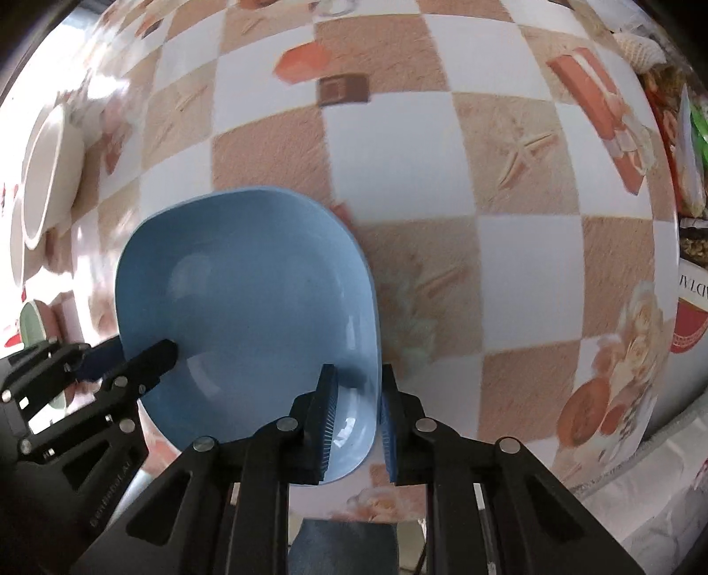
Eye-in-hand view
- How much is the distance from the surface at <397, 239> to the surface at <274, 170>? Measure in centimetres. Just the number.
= 8.6
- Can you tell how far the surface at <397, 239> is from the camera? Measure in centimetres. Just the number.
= 14.7
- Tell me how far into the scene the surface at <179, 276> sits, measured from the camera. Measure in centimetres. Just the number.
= 13.9
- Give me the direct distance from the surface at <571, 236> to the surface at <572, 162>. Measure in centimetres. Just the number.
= 5.1
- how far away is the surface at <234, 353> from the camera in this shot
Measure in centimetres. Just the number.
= 14.9
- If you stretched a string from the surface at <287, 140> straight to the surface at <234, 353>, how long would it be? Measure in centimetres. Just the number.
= 13.2
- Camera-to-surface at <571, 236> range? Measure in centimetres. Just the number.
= 12.9
